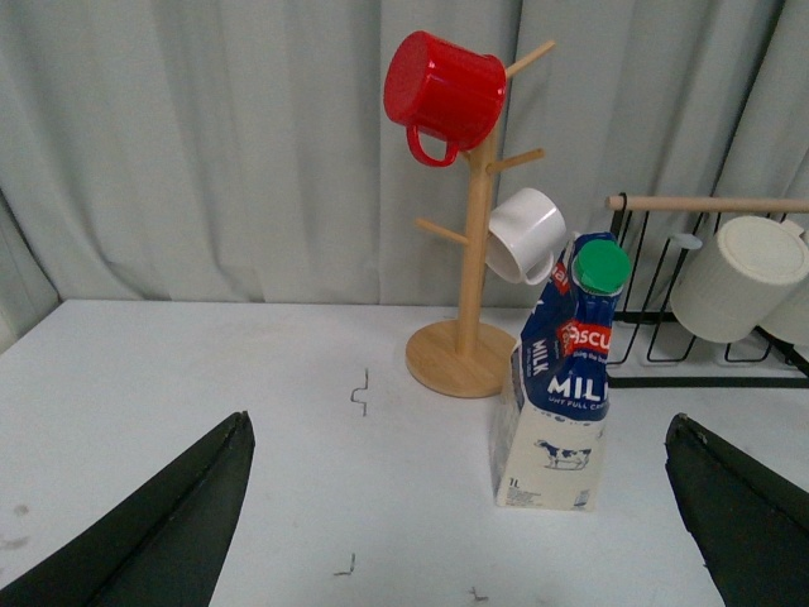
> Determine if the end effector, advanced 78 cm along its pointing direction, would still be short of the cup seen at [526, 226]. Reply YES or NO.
NO.
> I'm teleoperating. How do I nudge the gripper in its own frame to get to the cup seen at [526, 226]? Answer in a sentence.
It's 10.4 cm right, 9.6 cm down and 36.3 cm forward in the gripper's frame.
